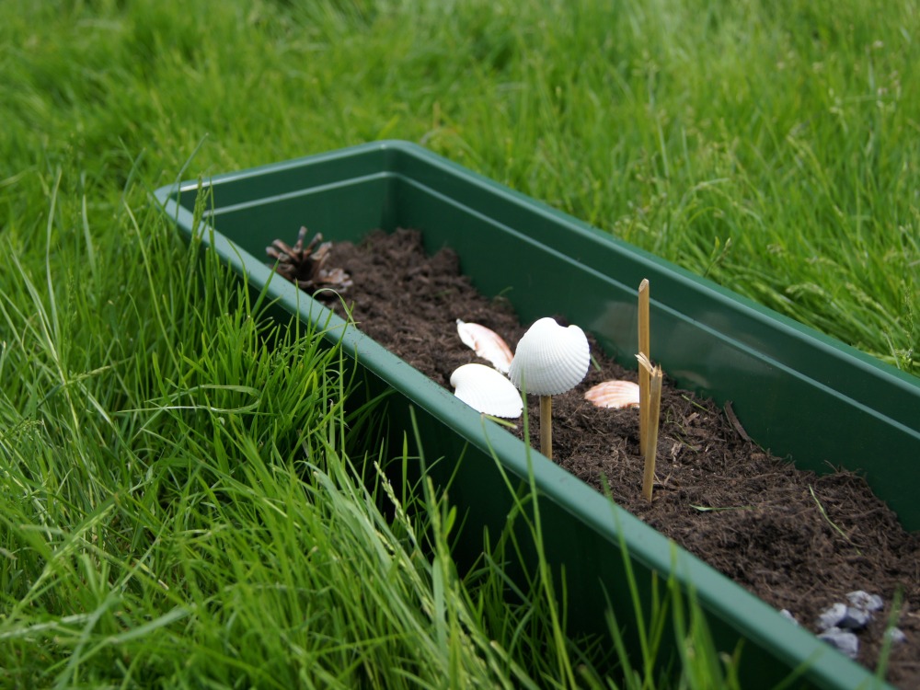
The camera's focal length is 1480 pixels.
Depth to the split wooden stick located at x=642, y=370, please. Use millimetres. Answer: approx. 858 millimeters
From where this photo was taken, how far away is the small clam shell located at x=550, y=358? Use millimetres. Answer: approx. 815 millimeters
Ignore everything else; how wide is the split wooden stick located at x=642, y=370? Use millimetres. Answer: approx. 6 millimeters
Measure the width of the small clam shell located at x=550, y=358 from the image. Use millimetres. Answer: approx. 48 millimeters
